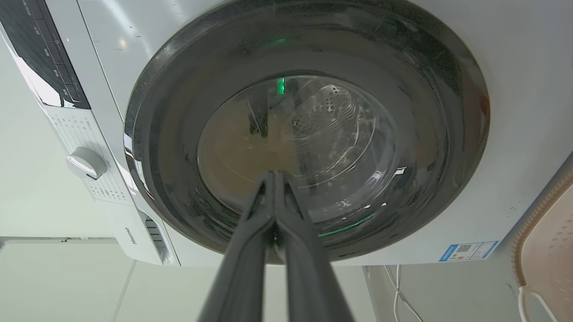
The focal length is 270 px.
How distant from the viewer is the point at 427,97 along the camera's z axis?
1.111 ft

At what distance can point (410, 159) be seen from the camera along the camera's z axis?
42.0cm

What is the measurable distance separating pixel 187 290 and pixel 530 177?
1.384 metres

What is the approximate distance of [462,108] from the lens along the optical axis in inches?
13.59

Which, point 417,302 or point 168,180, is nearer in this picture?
point 168,180

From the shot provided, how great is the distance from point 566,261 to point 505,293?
0.255 m

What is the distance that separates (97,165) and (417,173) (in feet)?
1.696

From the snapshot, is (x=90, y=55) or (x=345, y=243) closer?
(x=90, y=55)

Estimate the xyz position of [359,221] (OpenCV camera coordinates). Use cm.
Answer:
(13.6, 11.3, 51.9)

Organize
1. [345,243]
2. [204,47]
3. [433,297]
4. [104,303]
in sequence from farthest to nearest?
[104,303] → [433,297] → [345,243] → [204,47]

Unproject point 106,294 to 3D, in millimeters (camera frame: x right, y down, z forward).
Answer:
(-899, 668, 1292)

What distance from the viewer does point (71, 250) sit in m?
1.461

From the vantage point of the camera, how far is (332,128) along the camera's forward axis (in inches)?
17.81

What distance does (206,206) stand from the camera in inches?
18.46

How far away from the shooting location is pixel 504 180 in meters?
0.498

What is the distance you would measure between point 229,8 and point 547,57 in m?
0.408

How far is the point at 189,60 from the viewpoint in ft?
0.956
